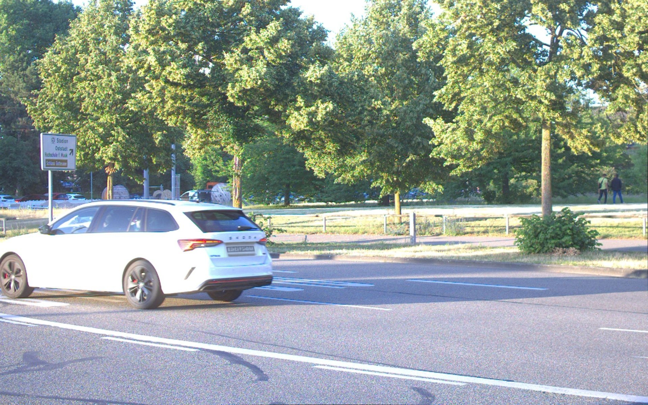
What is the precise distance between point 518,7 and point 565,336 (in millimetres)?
14012

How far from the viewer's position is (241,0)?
32402 millimetres

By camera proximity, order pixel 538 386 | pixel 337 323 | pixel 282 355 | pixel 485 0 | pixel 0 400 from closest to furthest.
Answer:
pixel 0 400, pixel 538 386, pixel 282 355, pixel 337 323, pixel 485 0

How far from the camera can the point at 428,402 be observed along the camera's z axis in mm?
8729

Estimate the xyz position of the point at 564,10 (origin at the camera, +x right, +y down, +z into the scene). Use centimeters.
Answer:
(527, -405, 2511)

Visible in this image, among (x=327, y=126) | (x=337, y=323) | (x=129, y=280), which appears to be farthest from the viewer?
(x=327, y=126)

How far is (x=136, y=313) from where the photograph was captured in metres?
14.9

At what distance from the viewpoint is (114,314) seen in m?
14.7

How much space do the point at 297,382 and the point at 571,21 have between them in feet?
57.3

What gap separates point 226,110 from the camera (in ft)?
113

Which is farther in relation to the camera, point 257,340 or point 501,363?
point 257,340

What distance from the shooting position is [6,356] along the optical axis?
10854mm

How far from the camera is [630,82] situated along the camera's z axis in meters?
25.7

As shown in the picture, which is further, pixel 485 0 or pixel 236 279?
pixel 485 0

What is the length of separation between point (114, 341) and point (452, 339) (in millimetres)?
3569

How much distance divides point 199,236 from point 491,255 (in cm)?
1343

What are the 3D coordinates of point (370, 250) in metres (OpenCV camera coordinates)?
(1.27, 1.36, 30.11)

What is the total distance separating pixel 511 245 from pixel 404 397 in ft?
76.1

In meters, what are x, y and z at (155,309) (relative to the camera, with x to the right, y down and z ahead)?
(-2.22, 1.48, 15.40)

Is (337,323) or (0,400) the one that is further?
(337,323)

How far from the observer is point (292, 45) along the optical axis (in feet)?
105

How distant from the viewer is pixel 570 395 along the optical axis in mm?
8960

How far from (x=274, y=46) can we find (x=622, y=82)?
32.7 ft
